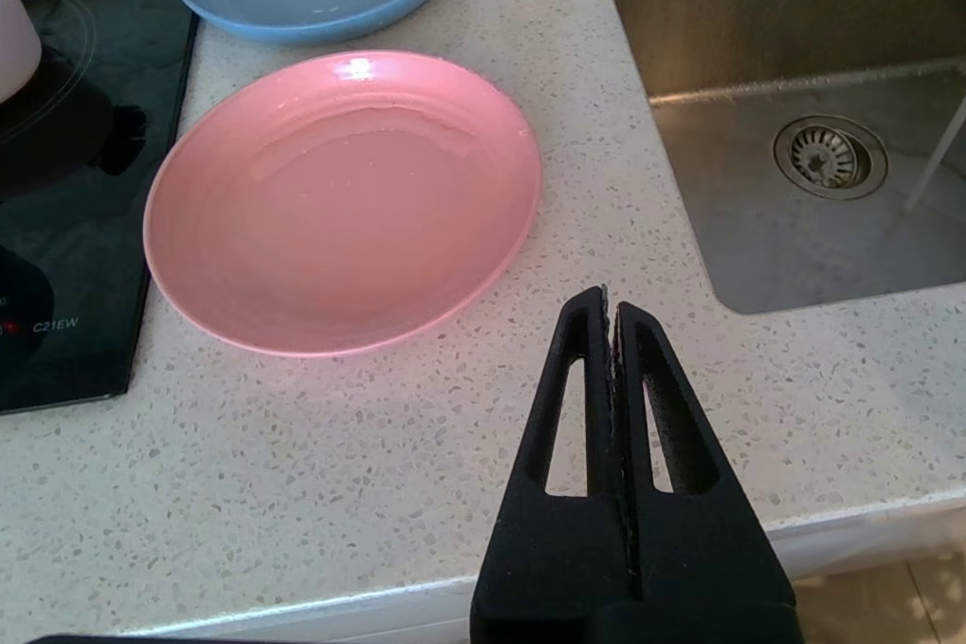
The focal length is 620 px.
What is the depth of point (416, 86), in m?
0.363
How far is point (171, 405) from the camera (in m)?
0.294
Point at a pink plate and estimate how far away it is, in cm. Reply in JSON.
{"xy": [339, 198], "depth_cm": 34.6}
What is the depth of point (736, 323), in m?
0.303
